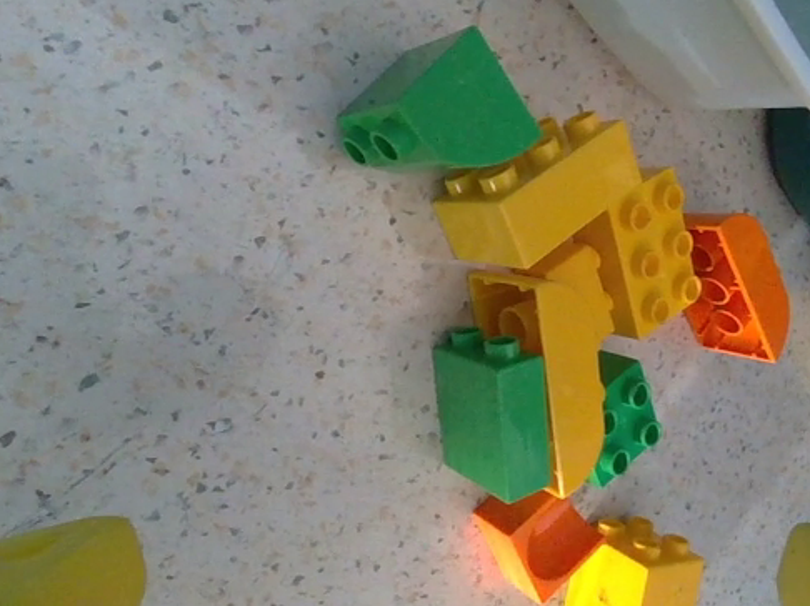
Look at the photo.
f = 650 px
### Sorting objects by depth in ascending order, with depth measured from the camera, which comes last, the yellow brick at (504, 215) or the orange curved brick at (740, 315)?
the orange curved brick

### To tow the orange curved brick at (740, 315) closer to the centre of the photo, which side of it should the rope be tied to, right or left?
left

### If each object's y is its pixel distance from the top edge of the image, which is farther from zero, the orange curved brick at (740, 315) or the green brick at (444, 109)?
the orange curved brick

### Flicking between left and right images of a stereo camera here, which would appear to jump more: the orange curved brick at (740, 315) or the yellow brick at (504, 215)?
the yellow brick

